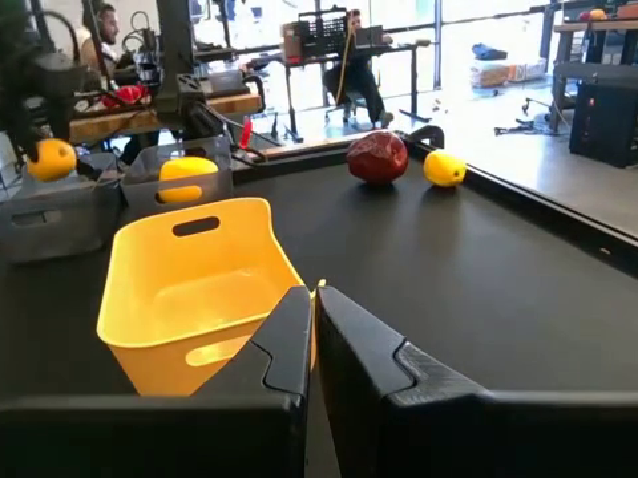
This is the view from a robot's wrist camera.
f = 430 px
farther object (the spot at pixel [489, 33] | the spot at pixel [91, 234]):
spot at pixel [489, 33]
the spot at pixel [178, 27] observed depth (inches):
24.7
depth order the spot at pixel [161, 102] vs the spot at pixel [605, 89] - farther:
spot at pixel [605, 89]
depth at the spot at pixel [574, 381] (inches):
11.5
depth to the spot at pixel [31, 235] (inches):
19.8
